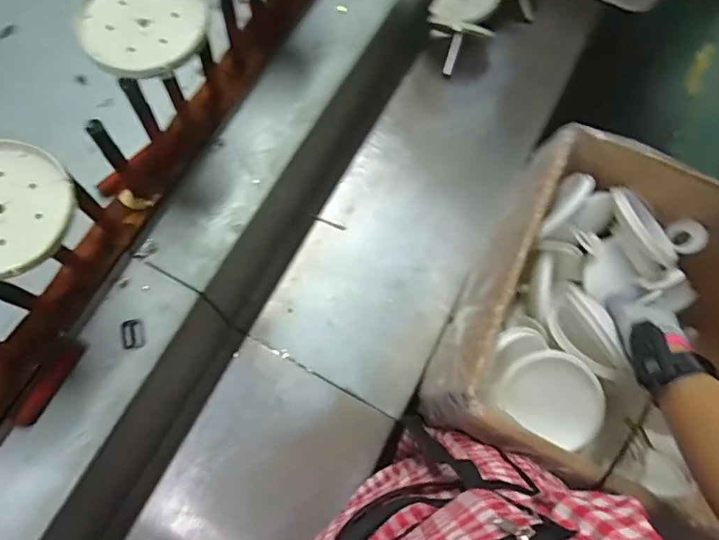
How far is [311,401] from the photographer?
0.718 metres

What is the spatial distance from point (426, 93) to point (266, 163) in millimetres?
375

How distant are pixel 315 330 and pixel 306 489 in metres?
0.214

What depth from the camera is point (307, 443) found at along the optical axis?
71.1cm

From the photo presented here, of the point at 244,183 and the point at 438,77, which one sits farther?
the point at 438,77

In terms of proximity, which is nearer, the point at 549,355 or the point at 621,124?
the point at 549,355

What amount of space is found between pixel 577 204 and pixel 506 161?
0.180 m

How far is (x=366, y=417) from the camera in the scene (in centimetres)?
71.6

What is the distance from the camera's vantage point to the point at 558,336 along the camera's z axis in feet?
2.270

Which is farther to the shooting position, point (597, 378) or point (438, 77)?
point (438, 77)

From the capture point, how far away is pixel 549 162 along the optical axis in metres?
0.677

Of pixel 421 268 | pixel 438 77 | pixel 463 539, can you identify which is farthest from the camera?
pixel 438 77

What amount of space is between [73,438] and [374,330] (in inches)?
15.82

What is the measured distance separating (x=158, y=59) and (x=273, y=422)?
0.487 metres

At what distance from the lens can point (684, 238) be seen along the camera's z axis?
0.760 meters

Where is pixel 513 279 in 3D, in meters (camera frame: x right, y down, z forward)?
(0.180, 0.011, 0.614)

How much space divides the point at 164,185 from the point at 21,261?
21.9 centimetres

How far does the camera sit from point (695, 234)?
73.7 cm

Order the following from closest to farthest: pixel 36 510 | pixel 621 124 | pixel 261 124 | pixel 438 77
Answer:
1. pixel 36 510
2. pixel 261 124
3. pixel 438 77
4. pixel 621 124

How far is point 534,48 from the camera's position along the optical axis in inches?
35.27

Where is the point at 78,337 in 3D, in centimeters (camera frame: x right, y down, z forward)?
(-30.1, 7.2, 53.2)

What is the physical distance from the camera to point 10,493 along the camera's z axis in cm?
48.8

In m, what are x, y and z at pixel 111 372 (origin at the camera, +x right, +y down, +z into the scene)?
(-0.261, 0.108, 0.527)
